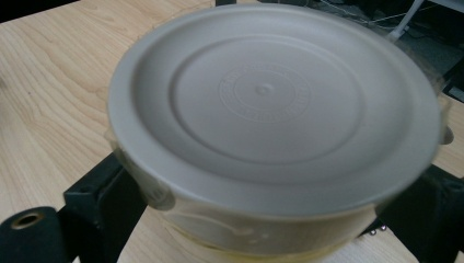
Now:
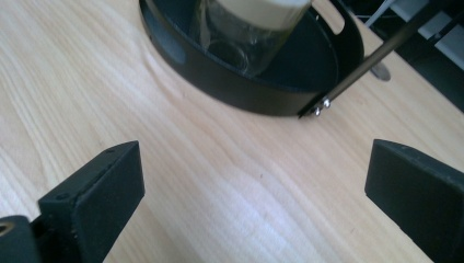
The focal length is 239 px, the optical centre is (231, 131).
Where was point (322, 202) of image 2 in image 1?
out of view
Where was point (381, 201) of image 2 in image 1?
on the gripper
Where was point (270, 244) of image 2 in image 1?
out of view
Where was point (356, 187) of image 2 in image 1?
out of view
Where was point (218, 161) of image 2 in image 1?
out of view
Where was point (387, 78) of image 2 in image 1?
[449, 137]
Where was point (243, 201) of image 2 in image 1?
out of view
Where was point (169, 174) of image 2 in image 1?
out of view
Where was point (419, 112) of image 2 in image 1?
out of view
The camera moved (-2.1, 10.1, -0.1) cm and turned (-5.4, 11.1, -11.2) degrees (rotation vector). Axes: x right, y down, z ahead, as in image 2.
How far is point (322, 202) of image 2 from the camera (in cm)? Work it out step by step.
In image 1: out of view, so can't triangulate
Depth ≈ 20.1 cm
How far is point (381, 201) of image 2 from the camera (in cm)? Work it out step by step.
In image 1: it moves with the camera, so can't triangulate
Depth ≈ 8.2 cm
